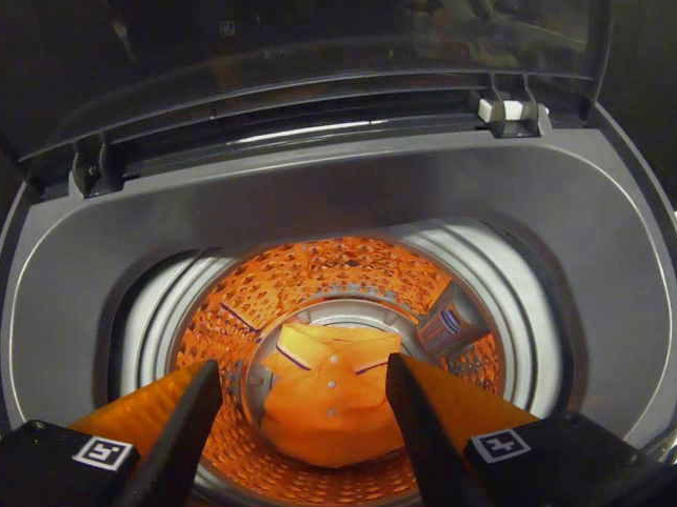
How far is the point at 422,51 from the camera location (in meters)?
0.156

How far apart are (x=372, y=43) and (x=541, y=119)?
0.373 ft

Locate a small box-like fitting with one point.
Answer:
(452,324)

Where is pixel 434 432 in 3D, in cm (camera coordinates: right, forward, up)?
(3.2, 9.2, -6.7)

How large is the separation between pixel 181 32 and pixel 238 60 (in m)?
0.040

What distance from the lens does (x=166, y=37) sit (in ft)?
0.433

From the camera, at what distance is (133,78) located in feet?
0.480

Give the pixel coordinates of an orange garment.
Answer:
(326, 403)

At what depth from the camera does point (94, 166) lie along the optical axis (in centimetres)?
16.7

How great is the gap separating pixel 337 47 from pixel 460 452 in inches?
8.35

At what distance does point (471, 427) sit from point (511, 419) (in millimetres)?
16

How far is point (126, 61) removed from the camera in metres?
0.137

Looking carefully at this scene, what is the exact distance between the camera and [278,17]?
135 mm

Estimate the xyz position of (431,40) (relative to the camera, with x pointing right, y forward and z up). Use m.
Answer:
(0.057, 0.150, 0.136)

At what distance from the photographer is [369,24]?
5.60 inches

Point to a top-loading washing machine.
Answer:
(566, 219)

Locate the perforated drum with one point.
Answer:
(293,282)

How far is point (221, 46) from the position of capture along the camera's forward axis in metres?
0.144
